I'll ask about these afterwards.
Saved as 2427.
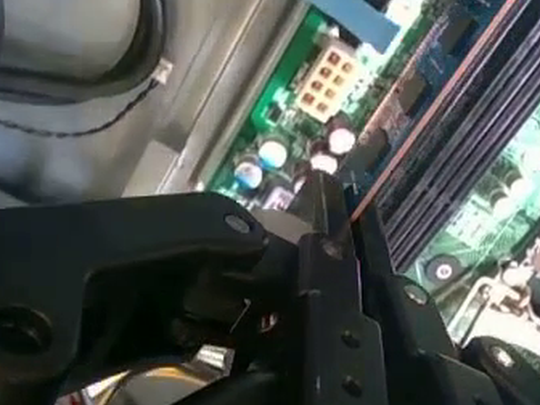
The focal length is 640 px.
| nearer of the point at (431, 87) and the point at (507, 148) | The point at (431, 87) |
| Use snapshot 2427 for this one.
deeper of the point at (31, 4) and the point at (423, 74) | The point at (31, 4) |
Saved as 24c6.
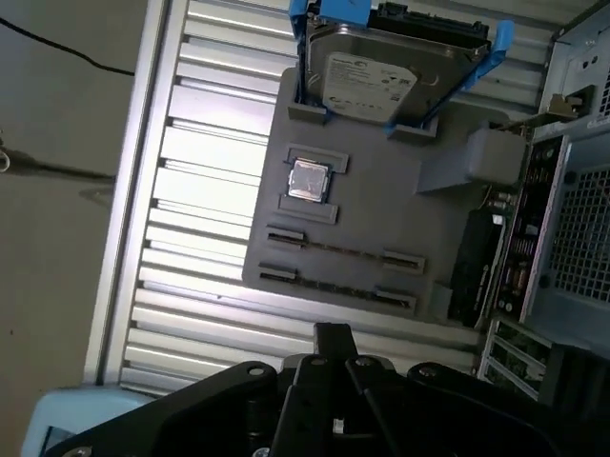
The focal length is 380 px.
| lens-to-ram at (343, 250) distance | 352 mm |
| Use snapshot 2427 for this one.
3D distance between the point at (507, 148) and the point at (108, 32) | 124 mm |
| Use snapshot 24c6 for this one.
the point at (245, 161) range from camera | 356 mm |
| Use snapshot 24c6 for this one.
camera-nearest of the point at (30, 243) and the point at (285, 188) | The point at (285, 188) |
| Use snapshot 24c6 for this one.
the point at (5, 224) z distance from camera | 1169 mm |
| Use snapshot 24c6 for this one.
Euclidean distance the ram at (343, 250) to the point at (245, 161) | 125 mm |
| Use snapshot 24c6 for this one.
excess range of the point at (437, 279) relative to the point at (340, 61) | 116 mm |
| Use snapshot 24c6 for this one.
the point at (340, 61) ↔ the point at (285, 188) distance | 136 mm |
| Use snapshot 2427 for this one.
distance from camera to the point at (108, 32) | 196 mm |
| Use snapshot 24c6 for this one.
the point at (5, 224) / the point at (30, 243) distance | 95 mm |
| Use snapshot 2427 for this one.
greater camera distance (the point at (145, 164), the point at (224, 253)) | The point at (145, 164) |
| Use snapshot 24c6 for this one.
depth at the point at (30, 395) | 1225 mm |
